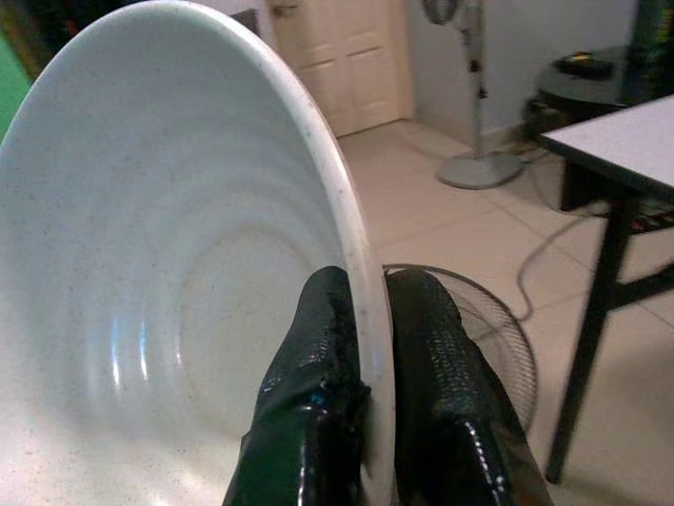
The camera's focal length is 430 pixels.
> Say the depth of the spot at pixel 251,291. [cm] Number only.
12.5
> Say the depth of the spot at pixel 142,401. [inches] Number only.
5.6
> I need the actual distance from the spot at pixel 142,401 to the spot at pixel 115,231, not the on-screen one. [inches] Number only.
2.2
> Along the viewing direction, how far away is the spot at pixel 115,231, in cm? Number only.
14.2
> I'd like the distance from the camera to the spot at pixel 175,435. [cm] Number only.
13.7
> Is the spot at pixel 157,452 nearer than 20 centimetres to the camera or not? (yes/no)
yes
